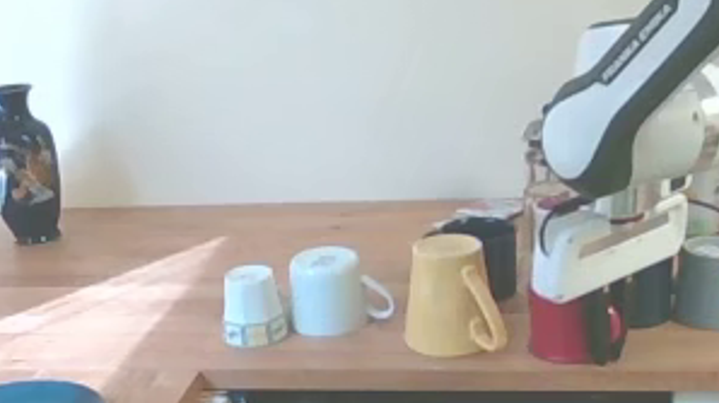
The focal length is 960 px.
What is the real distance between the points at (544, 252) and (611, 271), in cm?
9.1
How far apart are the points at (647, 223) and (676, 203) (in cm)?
3.9
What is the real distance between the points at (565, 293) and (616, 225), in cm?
8.4
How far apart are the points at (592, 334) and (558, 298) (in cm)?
10.8
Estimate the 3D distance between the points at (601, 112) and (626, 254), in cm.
24.6
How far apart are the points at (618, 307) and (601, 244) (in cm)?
8.9
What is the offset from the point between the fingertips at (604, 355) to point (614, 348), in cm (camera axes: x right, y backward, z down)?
0.8, 0.8, -0.8
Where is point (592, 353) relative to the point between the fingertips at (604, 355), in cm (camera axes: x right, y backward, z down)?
-1.4, 0.4, -0.3
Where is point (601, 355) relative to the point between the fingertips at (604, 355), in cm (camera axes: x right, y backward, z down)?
-0.6, 1.5, -0.1
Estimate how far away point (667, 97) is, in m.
0.716
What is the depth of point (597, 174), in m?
0.776
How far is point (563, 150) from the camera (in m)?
0.787
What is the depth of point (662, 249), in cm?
99.9
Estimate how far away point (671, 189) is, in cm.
95.0
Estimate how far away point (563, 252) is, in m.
0.903
